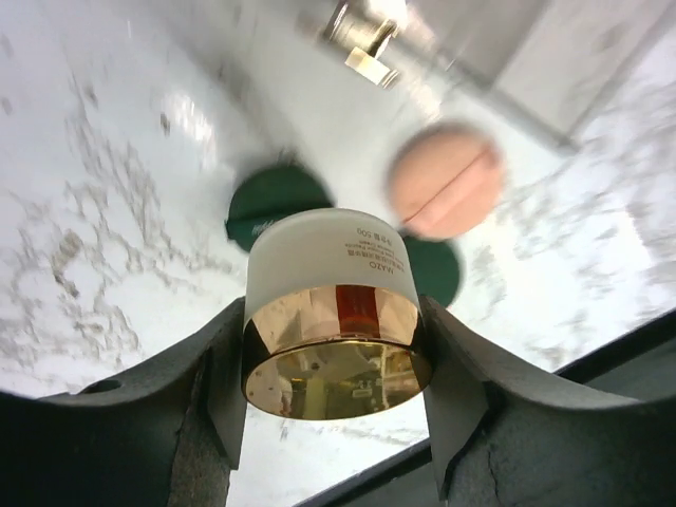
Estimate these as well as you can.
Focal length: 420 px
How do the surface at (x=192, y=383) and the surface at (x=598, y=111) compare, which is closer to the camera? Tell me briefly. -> the surface at (x=192, y=383)
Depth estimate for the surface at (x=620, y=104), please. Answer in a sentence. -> It's 0.211 meters away.
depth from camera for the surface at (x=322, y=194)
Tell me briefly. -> Depth: 0.204 meters.
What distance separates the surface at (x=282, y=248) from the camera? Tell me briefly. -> Close to 0.121 meters.
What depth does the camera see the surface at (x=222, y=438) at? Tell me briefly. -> 0.095 meters or so.
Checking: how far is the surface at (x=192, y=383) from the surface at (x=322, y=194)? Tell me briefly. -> Around 0.138 meters.
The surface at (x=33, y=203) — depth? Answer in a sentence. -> The depth is 0.189 meters.
